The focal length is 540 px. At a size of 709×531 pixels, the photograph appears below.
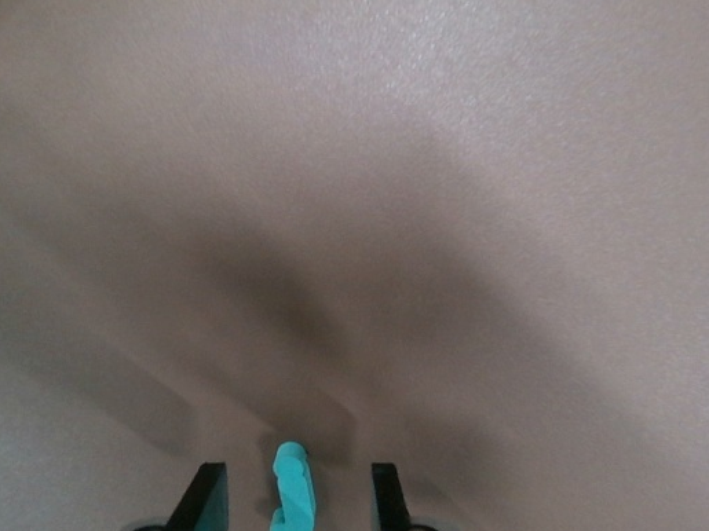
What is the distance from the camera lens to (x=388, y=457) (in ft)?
0.546

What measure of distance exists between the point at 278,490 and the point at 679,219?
143mm

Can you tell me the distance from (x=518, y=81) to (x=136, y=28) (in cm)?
9.8

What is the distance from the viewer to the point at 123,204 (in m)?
0.148

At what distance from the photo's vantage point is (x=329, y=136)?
0.468 feet

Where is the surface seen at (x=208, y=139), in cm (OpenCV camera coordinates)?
(-3.9, -3.4, 14.3)

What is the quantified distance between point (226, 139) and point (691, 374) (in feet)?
0.487

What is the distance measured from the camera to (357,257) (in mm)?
151

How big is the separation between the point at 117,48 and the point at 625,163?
13.6 centimetres

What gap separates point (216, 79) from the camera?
0.458 ft

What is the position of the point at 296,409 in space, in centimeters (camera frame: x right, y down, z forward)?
(-1.8, 4.5, 16.3)

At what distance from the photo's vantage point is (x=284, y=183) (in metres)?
0.146

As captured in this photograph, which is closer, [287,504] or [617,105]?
[617,105]

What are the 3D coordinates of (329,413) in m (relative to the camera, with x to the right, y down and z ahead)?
(-0.008, 0.046, 0.163)

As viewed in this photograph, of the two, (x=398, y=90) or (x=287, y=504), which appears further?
(x=287, y=504)

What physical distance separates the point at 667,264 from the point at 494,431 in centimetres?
6.8

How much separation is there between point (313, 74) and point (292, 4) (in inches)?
0.68

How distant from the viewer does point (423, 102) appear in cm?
14.0

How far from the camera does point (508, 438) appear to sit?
16.4 centimetres

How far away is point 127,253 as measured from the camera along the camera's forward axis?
0.152m
